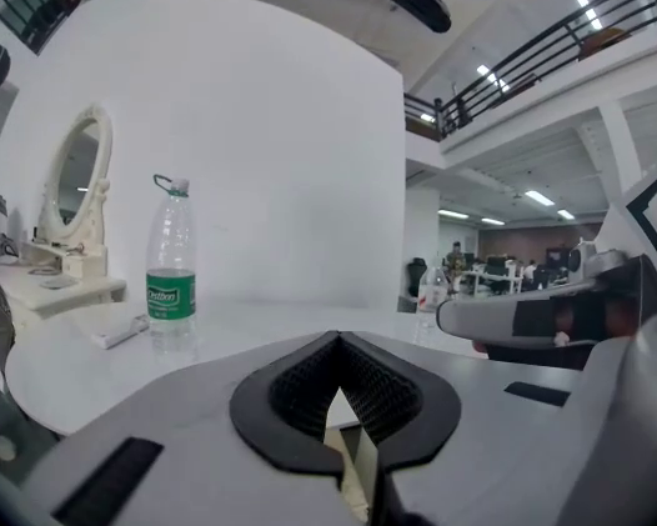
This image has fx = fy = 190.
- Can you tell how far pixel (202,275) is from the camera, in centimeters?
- 74.9 centimeters.
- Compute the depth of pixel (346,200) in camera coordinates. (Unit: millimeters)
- 861 millimeters.
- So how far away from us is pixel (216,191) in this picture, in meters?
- 0.704 meters.
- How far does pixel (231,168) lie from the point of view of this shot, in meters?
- 0.703 meters.
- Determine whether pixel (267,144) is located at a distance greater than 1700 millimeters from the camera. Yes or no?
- No.
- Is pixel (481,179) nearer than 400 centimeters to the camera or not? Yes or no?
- Yes.
